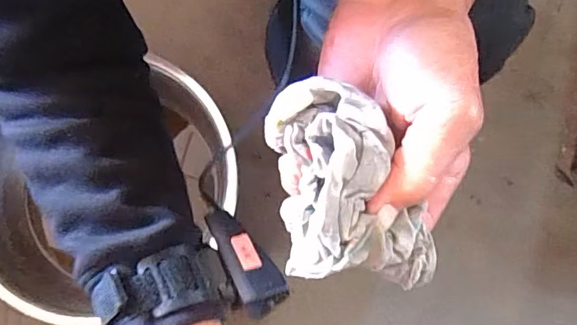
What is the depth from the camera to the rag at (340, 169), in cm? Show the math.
Opposite edges: (318, 75), (318, 279)
Actual size parallel to the image plane ~ 9.6 cm
Size in pixels = 279 - 75 = 204 px
Focal length ~ 510 px
Distance = focal length * actual size / size in pixels = 510 * 9.6 / 204 = 24.0 cm
